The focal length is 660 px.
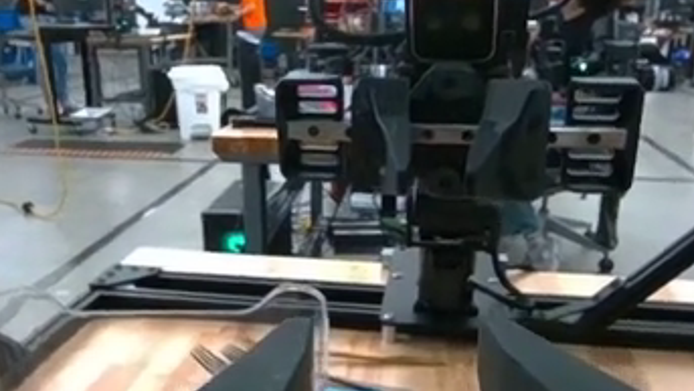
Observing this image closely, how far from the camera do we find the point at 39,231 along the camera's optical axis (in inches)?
138.44

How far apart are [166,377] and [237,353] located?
0.069m

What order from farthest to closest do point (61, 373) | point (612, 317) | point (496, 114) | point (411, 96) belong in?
point (612, 317), point (61, 373), point (411, 96), point (496, 114)

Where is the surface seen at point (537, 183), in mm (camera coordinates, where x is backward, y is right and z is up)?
(-326, 94, 6)

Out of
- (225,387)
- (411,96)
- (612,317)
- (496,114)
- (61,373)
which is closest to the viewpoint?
(225,387)

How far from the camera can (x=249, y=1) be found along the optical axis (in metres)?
5.062

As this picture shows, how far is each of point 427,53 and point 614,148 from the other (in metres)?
0.110

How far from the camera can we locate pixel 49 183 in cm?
438.8

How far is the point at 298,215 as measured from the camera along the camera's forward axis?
2747 millimetres

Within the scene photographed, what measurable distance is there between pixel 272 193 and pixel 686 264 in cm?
161.2

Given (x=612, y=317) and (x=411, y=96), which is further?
(x=612, y=317)

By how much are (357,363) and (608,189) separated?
31.7 centimetres

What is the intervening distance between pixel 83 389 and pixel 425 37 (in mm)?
404

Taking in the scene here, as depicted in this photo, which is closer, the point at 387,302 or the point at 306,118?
the point at 306,118

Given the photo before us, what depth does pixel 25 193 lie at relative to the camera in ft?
13.735

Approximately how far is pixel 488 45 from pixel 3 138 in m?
5.710

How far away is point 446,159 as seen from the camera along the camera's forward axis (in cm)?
36.2

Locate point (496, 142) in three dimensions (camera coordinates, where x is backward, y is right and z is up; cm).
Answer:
(-29.2, 6.6, 2.3)

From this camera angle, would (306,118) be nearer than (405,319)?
Yes

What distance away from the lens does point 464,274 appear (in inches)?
25.23

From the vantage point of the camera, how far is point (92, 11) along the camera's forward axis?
5.216 meters

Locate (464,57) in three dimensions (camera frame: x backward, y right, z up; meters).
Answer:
(-0.353, 0.062, 0.073)

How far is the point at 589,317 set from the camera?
24.55 inches
